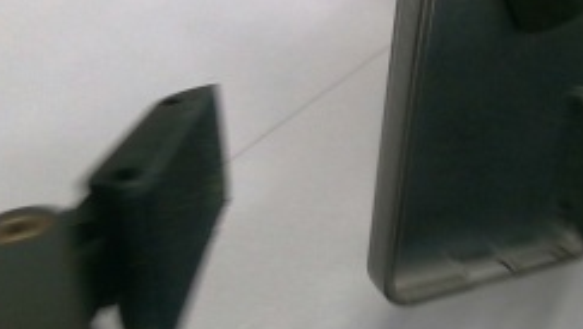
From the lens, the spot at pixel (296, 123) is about 0.231 metres away.
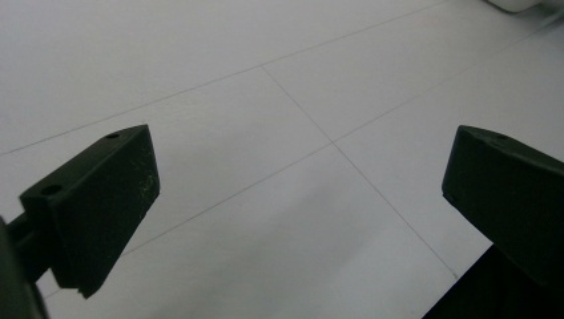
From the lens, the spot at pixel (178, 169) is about 0.176 metres away.
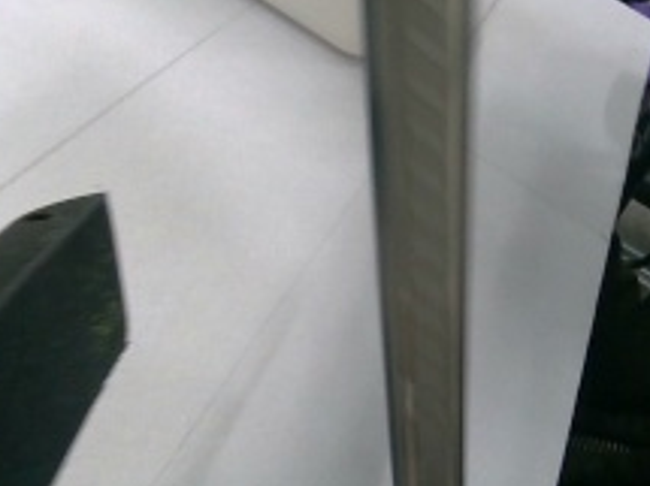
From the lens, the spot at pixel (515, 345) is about 0.241 metres away.
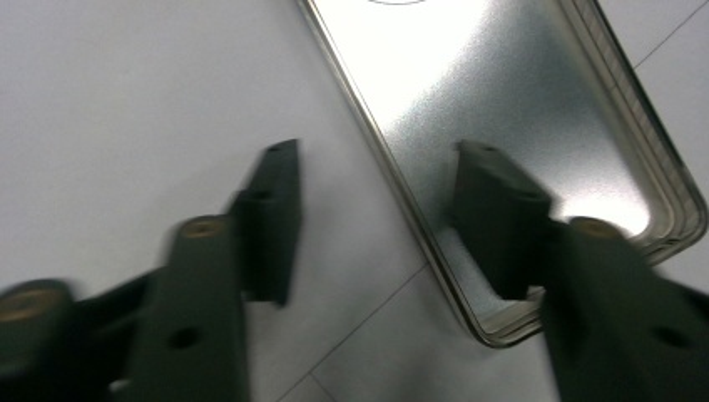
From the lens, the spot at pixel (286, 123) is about 0.109 metres away.
